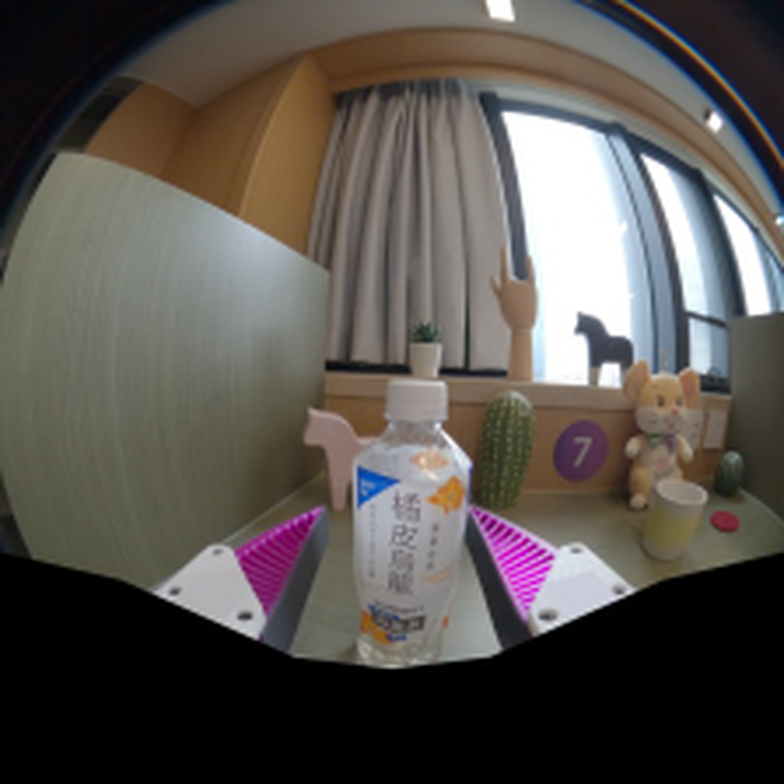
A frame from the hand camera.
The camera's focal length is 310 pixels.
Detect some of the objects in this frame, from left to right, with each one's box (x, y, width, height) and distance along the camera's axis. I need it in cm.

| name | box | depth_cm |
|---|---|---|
| pink horse figurine | [304, 406, 70, 105] | 43.2 |
| gray curtain | [308, 80, 200, 291] | 80.3 |
| clear plastic bottle | [354, 378, 118, 290] | 13.4 |
| small potted plant | [410, 322, 31, 56] | 55.2 |
| green cactus | [410, 322, 31, 21] | 55.5 |
| green cactus | [476, 392, 60, 116] | 43.2 |
| wooden hand model | [490, 248, 49, 134] | 57.4 |
| purple round sign | [553, 420, 56, 63] | 48.1 |
| black horse figurine | [574, 312, 60, 73] | 51.7 |

